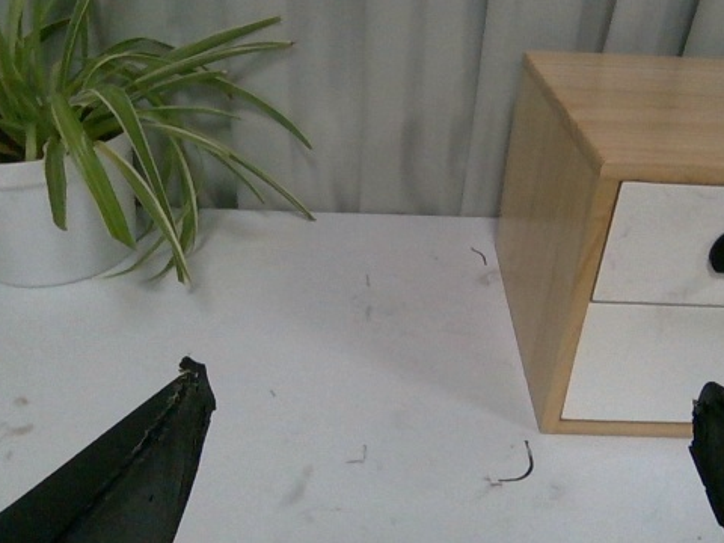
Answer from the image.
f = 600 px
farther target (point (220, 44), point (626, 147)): point (220, 44)
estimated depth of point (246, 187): 693 mm
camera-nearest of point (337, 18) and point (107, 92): point (107, 92)
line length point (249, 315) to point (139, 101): 233 mm
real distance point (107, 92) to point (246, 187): 235 mm
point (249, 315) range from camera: 543 mm
